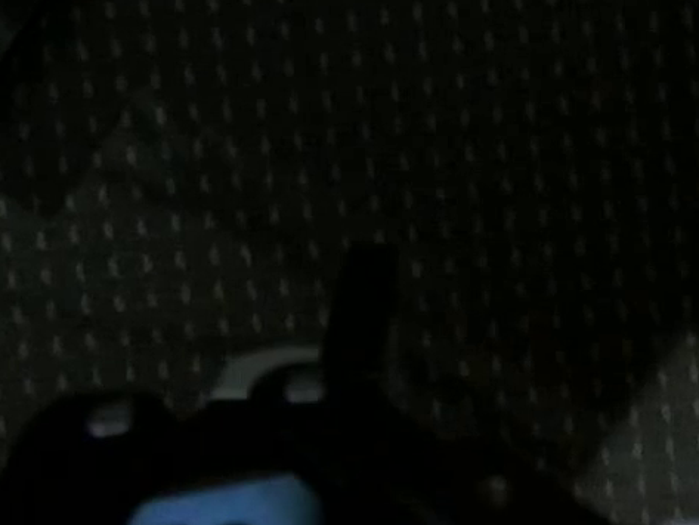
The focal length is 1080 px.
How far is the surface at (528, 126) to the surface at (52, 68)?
About 362 mm.

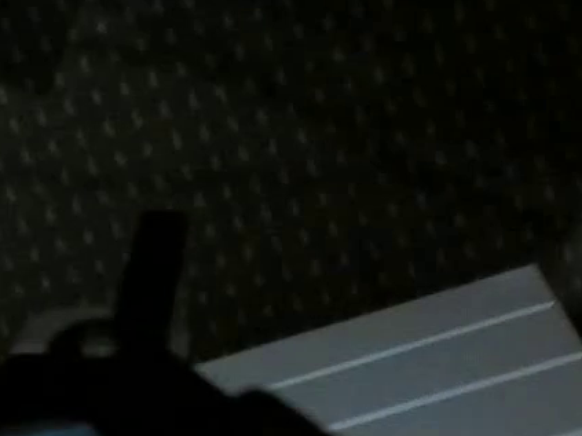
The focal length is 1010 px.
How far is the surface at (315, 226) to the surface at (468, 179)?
About 134 mm.

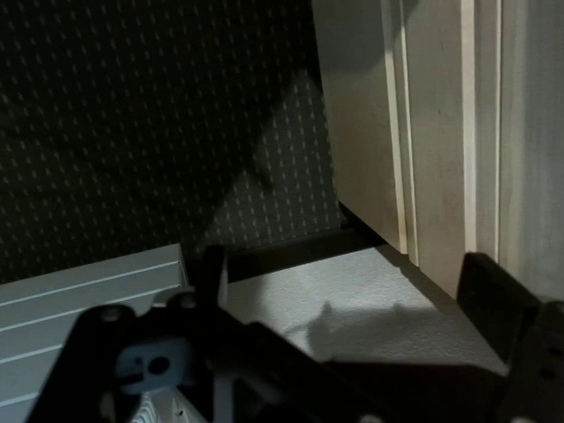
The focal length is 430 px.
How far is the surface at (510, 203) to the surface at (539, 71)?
About 105 mm.

